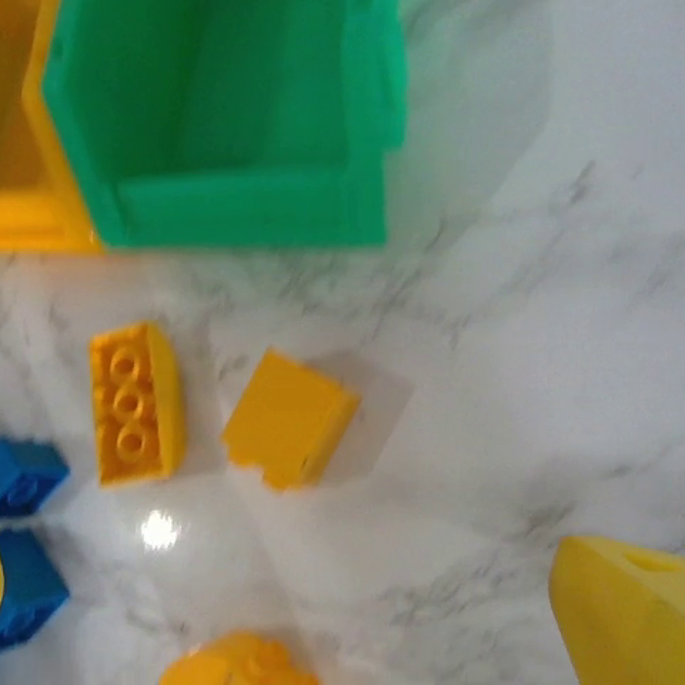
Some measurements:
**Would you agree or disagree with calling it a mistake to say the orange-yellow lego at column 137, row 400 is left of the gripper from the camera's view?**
disagree

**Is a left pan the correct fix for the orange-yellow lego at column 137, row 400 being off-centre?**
yes

